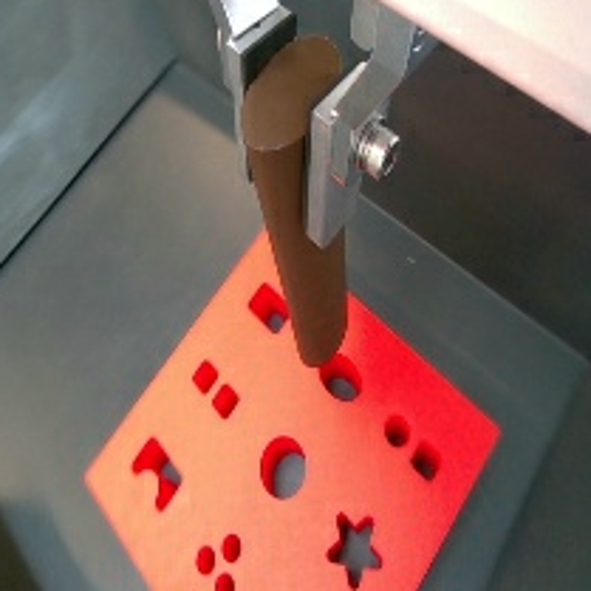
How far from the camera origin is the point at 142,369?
431 mm

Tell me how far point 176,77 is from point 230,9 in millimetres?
487

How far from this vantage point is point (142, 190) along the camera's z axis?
0.507m

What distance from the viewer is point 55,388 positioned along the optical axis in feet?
1.435

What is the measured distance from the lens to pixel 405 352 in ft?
1.157

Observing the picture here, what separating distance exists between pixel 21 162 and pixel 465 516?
1.761 ft

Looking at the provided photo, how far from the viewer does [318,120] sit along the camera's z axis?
0.363 ft

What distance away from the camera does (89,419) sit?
421 millimetres

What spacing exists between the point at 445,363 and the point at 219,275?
0.744 ft

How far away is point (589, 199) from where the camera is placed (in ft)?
1.037

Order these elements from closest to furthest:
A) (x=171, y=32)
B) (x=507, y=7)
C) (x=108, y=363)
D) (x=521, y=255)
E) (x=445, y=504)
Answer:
(x=507, y=7) < (x=445, y=504) < (x=521, y=255) < (x=108, y=363) < (x=171, y=32)

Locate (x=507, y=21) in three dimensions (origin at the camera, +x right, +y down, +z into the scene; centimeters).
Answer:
(3.1, -3.1, 6.6)

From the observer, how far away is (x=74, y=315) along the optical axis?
46.3 cm

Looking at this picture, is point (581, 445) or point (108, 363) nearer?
point (581, 445)

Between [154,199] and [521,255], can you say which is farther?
[154,199]

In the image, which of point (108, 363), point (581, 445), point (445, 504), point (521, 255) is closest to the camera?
point (445, 504)

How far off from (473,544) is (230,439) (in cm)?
19.5

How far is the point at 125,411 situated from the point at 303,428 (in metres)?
0.187

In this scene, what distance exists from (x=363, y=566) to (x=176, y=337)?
23.1 centimetres

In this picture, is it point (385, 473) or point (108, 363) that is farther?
point (108, 363)

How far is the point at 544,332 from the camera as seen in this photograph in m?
0.393

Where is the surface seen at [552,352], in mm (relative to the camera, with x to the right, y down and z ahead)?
(219, 36, 387)

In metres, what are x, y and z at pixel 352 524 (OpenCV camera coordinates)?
(0.040, 0.122, 0.320)
